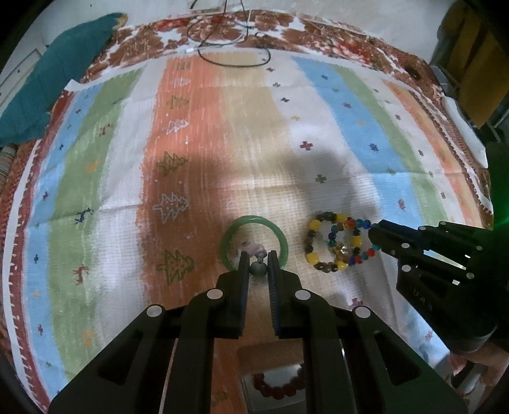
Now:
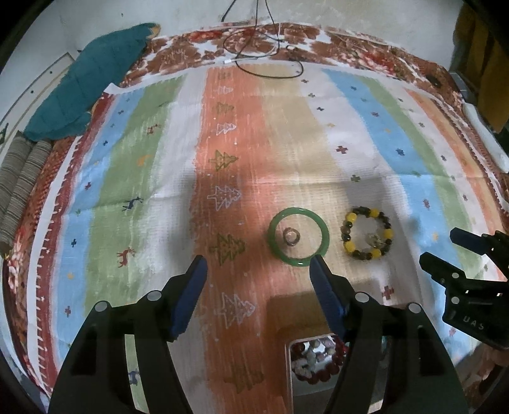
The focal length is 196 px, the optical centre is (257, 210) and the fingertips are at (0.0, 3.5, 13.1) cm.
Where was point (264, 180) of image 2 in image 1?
[215, 185]
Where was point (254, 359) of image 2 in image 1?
[215, 378]
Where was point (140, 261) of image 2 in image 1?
[94, 279]
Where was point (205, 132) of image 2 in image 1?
[156, 130]
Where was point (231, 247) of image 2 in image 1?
[179, 265]
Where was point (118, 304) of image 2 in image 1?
[80, 324]
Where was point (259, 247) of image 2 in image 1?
[210, 264]
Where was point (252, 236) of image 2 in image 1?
[202, 251]
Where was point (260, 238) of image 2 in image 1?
[211, 253]
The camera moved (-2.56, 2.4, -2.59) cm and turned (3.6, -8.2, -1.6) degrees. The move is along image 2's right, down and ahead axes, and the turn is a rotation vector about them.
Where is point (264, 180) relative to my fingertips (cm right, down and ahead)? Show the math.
Match in image 1: (215, 185)
Lens distortion: small
Without the rotation = (215, 185) rotated by (-3.6, 8.2, 1.6) degrees = (244, 197)
Shift in x = 244 - 264 = -20 px
Pixels from centre = 244 - 257 = -13 px
Depth = (focal length · move right - pixels from centre · move ahead) / shift = (196 · (-2.56) - (-13) · (-2.59)) / (-20) = (-501.76 - 33.67) / (-20) = -535.43 / (-20) = 26.8 cm
Right of the camera = (x - centre x) · depth / focal length = (264 - 257) · 26.8 / 196 = 1.0 cm
Down from the camera = (y - centre y) · depth / focal length = (180 - 210) · 26.8 / 196 = -4.1 cm
Offset = (right, down, depth) - fingertips = (1.0, -4.1, 26.8) - (0.0, 3.5, 13.1) = (1.0, -7.6, 13.7) cm
Would closing now pinch that exact spot? no
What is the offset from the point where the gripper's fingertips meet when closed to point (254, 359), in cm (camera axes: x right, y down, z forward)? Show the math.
Match in image 1: (215, 378)
Lens distortion: too large to triangulate
Estimated depth ≈ 16.0 cm
Right of the camera ≈ -0.3 cm
Down from the camera ≈ 15.4 cm
Offset = (right, down, depth) - fingertips = (-0.3, 15.4, 16.0) - (0.0, 3.5, 13.1) = (-0.3, 11.9, 2.9) cm
Would closing now pinch that exact spot? no
